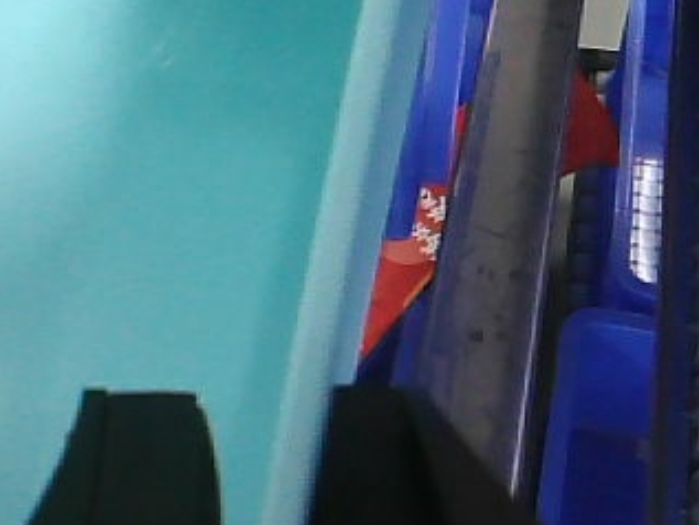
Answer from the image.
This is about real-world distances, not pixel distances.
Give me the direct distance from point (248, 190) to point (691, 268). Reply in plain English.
Roughly 27.1 cm.
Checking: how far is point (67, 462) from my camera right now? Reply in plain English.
I'd estimate 9.7 cm.
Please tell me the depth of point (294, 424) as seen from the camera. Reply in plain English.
The camera is 10.4 cm from point (294, 424).
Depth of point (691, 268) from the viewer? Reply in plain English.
Its depth is about 44.4 cm.
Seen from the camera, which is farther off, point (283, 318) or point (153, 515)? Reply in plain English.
I think point (283, 318).
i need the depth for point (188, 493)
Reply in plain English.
That's 9.4 cm.
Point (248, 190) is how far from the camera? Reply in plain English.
That's 22.1 cm.
